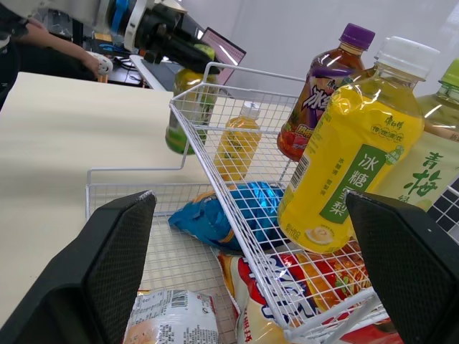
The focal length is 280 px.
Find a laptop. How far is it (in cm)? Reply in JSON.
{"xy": [228, 55], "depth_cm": 117.7}
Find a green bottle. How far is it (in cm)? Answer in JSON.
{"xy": [198, 112], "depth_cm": 36.2}
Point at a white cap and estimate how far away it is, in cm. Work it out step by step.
Pixel: (405, 55)
Edge pixels: (383, 47), (432, 65)
Apparent span = sqrt((432 - 383)**2 + (65 - 47)**2) = 52 px
Actual span ~ 3.0 cm
Distance from the camera = focal length * actual span / apparent span = 280 * 3.0 / 52 = 16.2 cm
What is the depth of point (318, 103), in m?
0.303
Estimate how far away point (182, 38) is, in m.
0.347
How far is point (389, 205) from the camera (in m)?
0.078
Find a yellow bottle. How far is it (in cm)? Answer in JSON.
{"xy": [370, 125], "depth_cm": 17.2}
